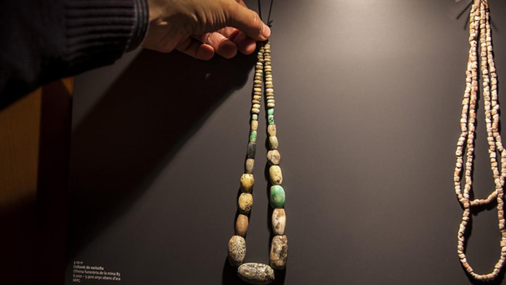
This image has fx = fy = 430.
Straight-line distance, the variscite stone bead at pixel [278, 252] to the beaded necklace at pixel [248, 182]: 9 cm.
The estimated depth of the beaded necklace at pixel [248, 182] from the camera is 55 cm.
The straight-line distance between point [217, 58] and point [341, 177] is 22 cm.
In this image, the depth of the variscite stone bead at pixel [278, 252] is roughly 52 cm.
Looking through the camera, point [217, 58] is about 58 cm away.
